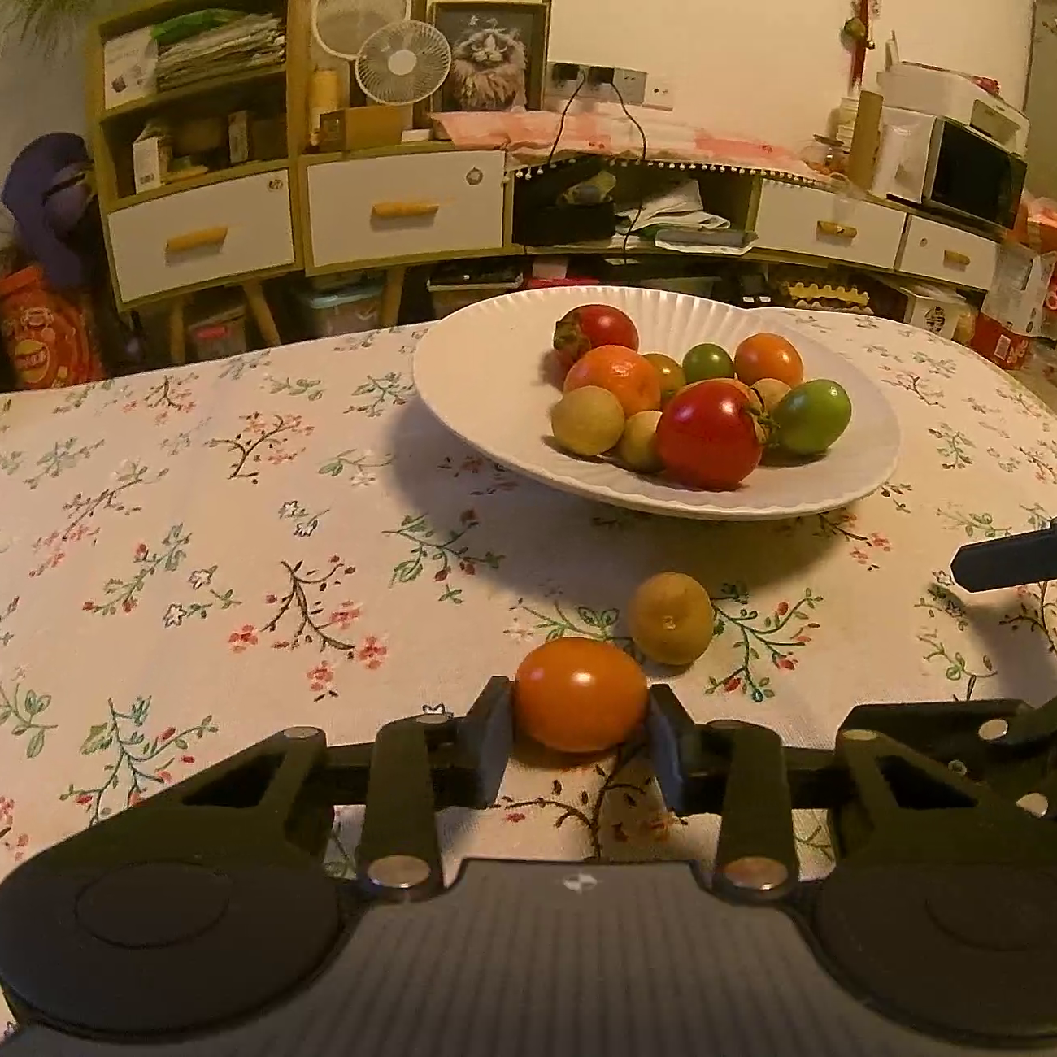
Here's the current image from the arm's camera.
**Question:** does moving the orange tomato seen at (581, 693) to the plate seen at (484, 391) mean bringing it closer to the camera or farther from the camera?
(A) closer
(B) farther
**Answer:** B

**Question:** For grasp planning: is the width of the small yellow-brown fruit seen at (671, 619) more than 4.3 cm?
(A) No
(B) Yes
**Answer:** A

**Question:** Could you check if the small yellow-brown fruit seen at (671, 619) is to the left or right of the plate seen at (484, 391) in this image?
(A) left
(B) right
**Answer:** B

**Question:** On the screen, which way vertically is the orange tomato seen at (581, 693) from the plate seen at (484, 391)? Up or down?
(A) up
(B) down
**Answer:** B

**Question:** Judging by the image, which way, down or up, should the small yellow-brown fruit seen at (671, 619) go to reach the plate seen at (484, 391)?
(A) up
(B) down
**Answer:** A

